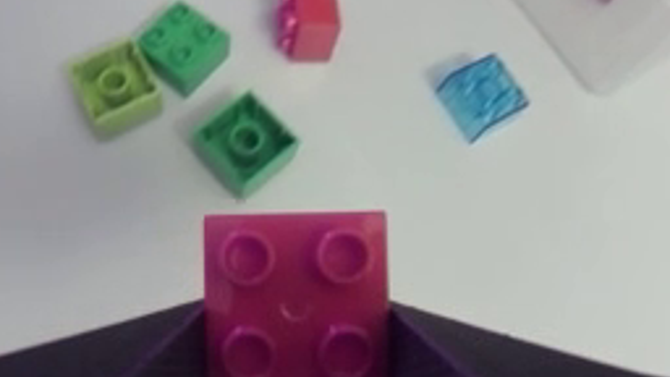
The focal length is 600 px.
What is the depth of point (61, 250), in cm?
23.5
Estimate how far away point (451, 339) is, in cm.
7.5
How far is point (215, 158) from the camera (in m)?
0.24
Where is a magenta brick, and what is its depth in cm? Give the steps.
Position in the image: (297, 286)
Edge pixels: (204, 306), (387, 300)
Size in the image = √((387 − 204)² + (306 − 300)²) = 183 px
Physical size ≈ 3.1 cm
Distance from the camera = focal length × physical size / size in the image = 600 × 3.1 / 183 = 10.2 cm
